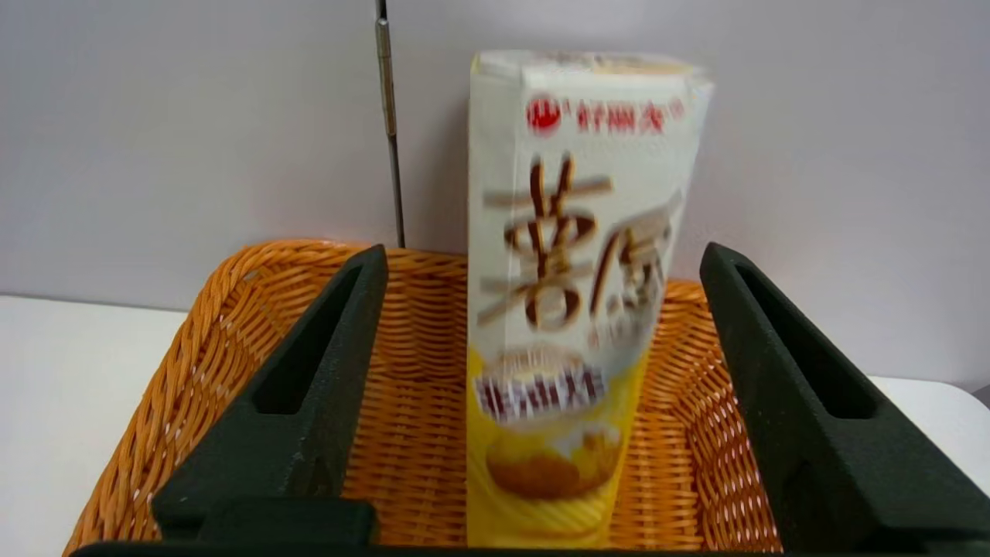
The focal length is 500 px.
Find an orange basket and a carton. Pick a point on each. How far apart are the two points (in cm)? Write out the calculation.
Orange basket: at (692, 507), depth ~ 27.3 cm
Carton: at (585, 118), depth ~ 11.3 cm
Difference across the image ~ 18.2 cm
Depth difference = 27.3 - 11.3 = 16.0 cm
Distance = sqrt(difference across the image**2 + depth difference**2) = sqrt(18.2**2 + 16.0**2) = 24.2 cm
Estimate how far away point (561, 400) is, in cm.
15.2
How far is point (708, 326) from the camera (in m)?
0.273
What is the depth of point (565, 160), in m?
0.118
